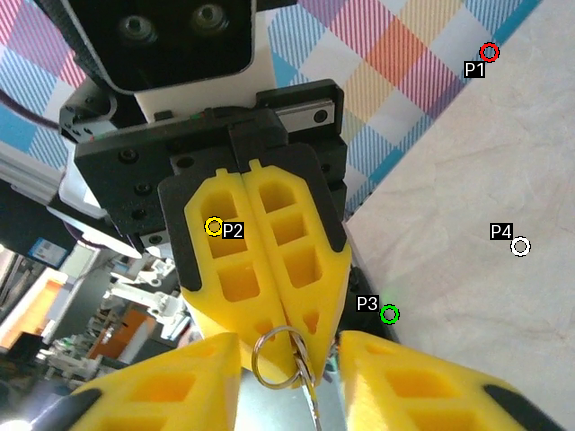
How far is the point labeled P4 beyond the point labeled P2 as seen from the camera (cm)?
29.2 centimeters

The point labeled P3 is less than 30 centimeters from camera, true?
No

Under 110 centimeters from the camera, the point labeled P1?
Yes

